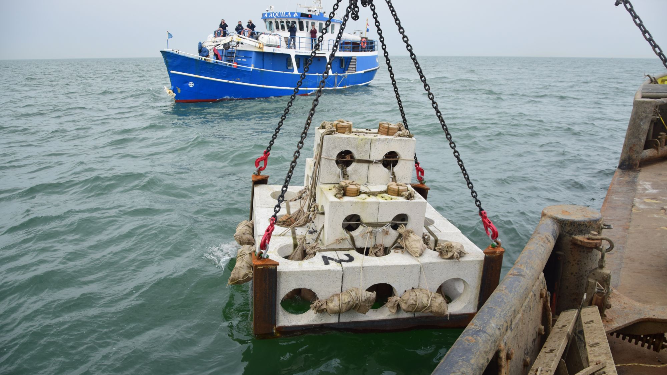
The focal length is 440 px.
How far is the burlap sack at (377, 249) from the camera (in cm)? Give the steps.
Edge pixels: (368, 254), (385, 254)
Actual span ≈ 22.5 cm
Apparent span = 385 − 368 = 17 px
Depth = focal length × actual span / apparent span = 440 × 22.5 / 17 = 582.4 cm
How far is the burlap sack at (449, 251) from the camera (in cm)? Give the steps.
Edge pixels: (436, 249), (465, 250)
Actual span ≈ 35.7 cm
Apparent span = √((465 − 436)² + (250 − 249)²) = 29 px
Depth = focal length × actual span / apparent span = 440 × 35.7 / 29 = 541.7 cm
